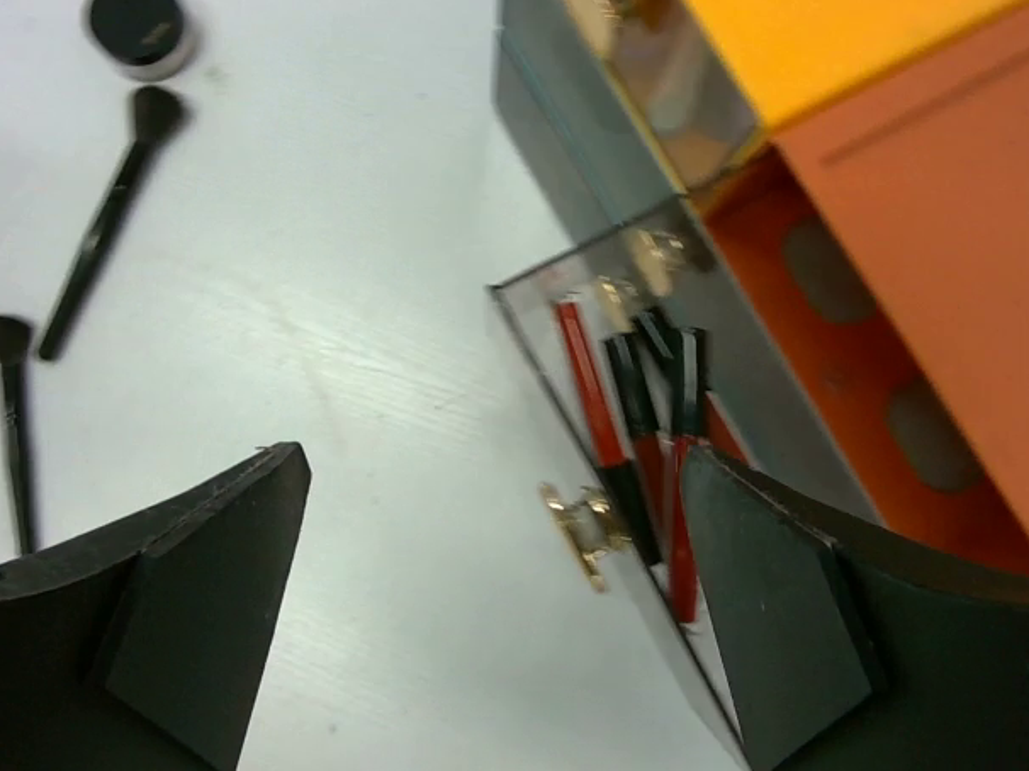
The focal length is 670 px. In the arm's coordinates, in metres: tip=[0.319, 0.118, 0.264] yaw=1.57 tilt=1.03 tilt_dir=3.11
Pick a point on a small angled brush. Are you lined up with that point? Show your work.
Small angled brush: pixel (7, 333)
Spot straight below the gripper: (473, 472)
Gap right in the image ≈ -0.287 m
Gap up in the image ≈ 0.084 m
Image right, in the arm's axes = (cos(yaw), sin(yaw)) = (cos(1.57), sin(1.57)) = (0.001, 1.000)
Image up, in the arm's axes = (-sin(yaw), cos(yaw)) = (-1.000, 0.001)
Move = gap right * image right + gap up * image up = -0.287 * (0.001, 1.000) + 0.084 * (-1.000, 0.001) = (-0.084, -0.287) m
New position = tip + move = (0.319, 0.118) + (-0.084, -0.287) = (0.235, -0.169) m
Distance to move = sqrt((-0.084)^2 + (-0.287)^2) = 0.299 m
Lined up (within 0.02 m)? 0.299 >= 0.02, so no
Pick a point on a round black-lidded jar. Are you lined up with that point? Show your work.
Round black-lidded jar: pixel (140, 22)
Spot straight below the gripper: (473, 472)
Gap right in the image ≈ -0.215 m
Gap up in the image ≈ 0.284 m
Image right, in the arm's axes = (cos(yaw), sin(yaw)) = (cos(1.57), sin(1.57)) = (0.001, 1.000)
Image up, in the arm's axes = (-sin(yaw), cos(yaw)) = (-1.000, 0.001)
Move = gap right * image right + gap up * image up = -0.215 * (0.001, 1.000) + 0.284 * (-1.000, 0.001) = (-0.284, -0.215) m
New position = tip + move = (0.319, 0.118) + (-0.284, -0.215) = (0.035, -0.097) m
Distance to move = sqrt((-0.284)^2 + (-0.215)^2) = 0.356 m
Lined up (within 0.02 m)? 0.356 >= 0.02, so no
